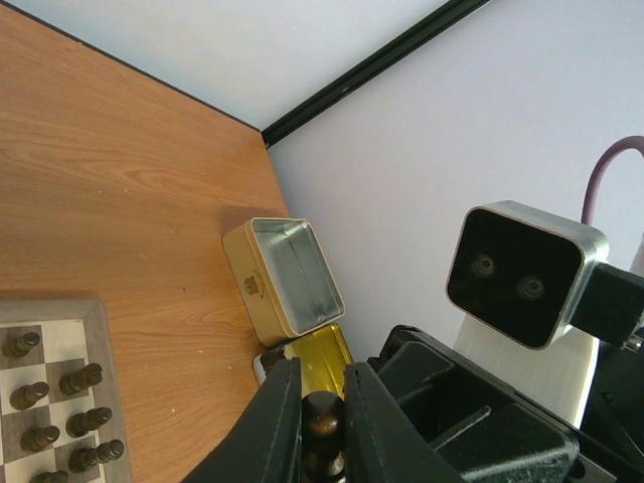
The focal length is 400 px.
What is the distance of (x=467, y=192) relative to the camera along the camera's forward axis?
0.695 meters

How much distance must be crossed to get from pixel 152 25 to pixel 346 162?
0.416m

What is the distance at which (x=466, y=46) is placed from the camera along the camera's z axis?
712mm

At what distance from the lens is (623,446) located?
166mm

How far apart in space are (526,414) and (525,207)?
7.2 cm

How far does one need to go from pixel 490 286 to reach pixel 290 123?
783mm

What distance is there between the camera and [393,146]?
0.767 meters

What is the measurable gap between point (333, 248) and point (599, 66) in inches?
21.17

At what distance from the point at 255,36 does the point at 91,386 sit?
0.561 metres

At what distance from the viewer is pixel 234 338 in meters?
0.517

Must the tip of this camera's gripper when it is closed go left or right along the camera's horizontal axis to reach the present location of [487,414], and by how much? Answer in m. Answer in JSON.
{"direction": "right", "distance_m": 0.050}

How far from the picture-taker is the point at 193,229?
1.773 ft

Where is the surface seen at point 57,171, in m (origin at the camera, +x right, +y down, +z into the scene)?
(-0.272, -0.074, 0.406)

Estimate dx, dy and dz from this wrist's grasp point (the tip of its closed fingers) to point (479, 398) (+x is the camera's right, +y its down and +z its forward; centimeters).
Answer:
(5.2, 1.8, 3.6)

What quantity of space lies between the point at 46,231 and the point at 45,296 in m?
0.065

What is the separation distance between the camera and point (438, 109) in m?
0.729

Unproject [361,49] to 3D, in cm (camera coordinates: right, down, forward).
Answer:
(8.2, -36.9, 74.9)

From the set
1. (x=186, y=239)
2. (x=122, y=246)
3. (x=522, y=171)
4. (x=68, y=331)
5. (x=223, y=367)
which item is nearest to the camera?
(x=68, y=331)

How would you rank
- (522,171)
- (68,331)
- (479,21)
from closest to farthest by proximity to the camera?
1. (68,331)
2. (522,171)
3. (479,21)

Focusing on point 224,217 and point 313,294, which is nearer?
point 224,217

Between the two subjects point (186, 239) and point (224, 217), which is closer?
point (186, 239)

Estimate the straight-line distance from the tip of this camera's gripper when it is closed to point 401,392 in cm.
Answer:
4.1

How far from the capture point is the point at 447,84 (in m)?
0.724

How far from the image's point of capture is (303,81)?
777 mm

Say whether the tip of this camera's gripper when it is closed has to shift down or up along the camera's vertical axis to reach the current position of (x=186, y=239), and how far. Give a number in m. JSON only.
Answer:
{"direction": "up", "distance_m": 0.038}

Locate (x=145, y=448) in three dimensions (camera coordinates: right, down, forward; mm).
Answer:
(-160, 189, 359)

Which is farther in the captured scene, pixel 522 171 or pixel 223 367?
pixel 522 171
